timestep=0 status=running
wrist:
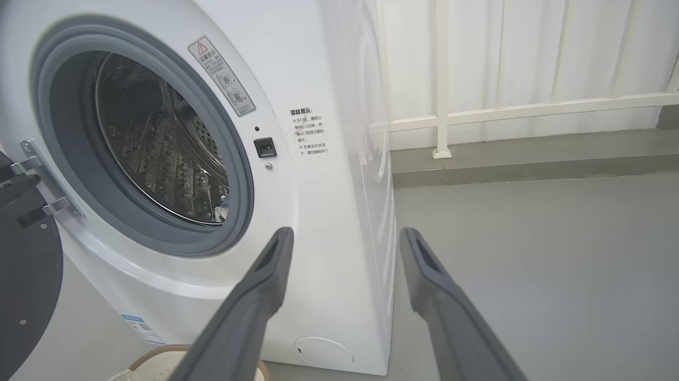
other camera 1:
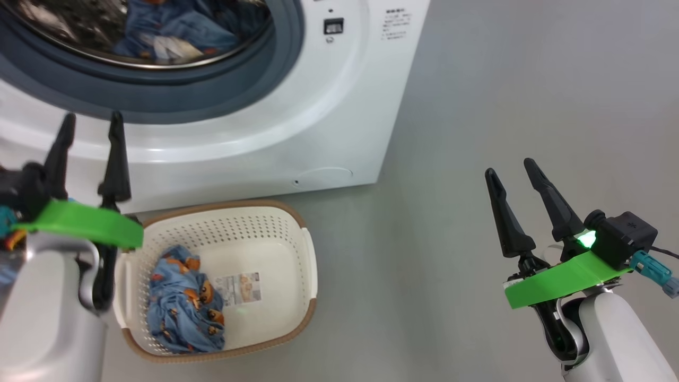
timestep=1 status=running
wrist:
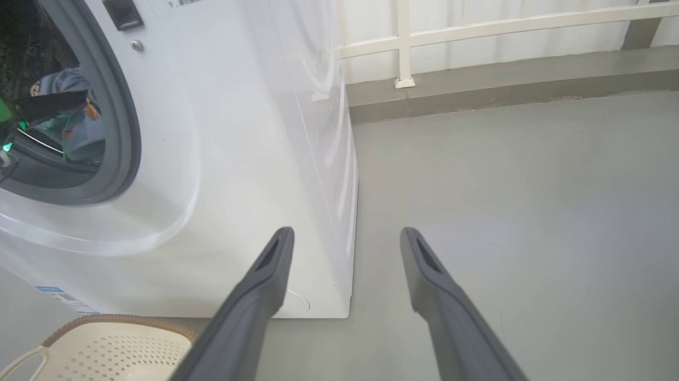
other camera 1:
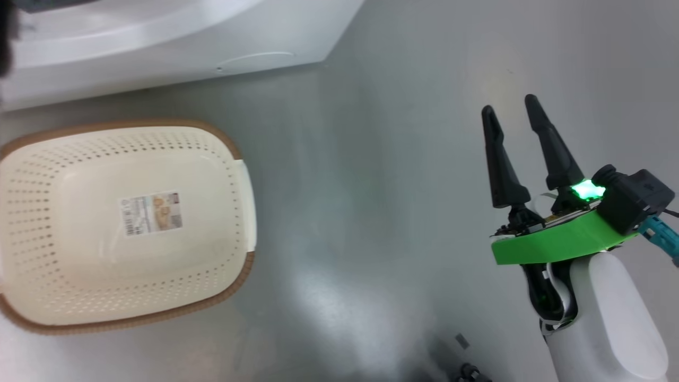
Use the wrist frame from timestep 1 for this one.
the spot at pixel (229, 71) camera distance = 6.9 inches
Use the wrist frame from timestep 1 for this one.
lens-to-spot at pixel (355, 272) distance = 19.1 inches
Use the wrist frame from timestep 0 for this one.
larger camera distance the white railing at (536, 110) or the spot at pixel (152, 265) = the white railing at (536, 110)
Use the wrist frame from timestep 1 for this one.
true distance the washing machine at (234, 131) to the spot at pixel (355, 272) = 14.2 inches
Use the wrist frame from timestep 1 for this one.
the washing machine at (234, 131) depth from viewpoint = 8.0 inches
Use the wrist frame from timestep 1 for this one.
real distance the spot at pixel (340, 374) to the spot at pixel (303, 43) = 15.9 inches
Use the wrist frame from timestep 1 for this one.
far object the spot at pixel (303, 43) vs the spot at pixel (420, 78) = the spot at pixel (420, 78)
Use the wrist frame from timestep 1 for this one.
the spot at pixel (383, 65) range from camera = 35.8 inches
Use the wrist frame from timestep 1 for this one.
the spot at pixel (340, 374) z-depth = 14.0 inches
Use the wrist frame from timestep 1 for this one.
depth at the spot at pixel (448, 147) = 28.6 inches
